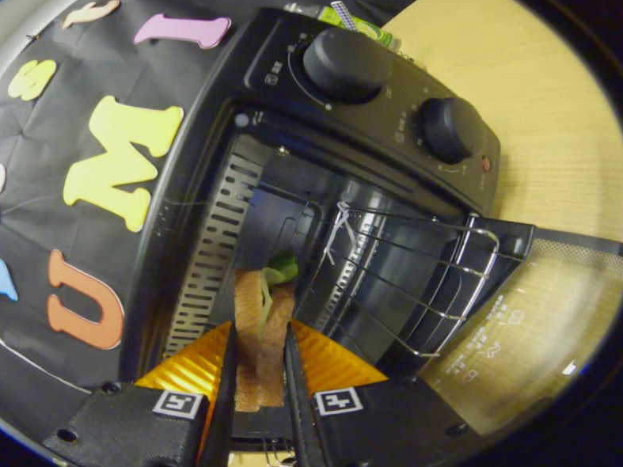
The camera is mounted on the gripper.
Input: please estimate depth for pixel (420, 165)
Output: 0.108 m
Input: Can you tell me whether pixel (222, 77) or pixel (338, 358) is closer to the camera?
Output: pixel (222, 77)
Input: Now determine: pixel (301, 145) or pixel (450, 195), which is farther from the camera?
Output: pixel (450, 195)
Input: Find the depth of pixel (245, 42).
Output: 0.073 m
Input: Range to pixel (244, 85)?
Output: 0.078 m
Input: Please give distance of pixel (301, 145) from pixel (222, 77).
Output: 0.044 m
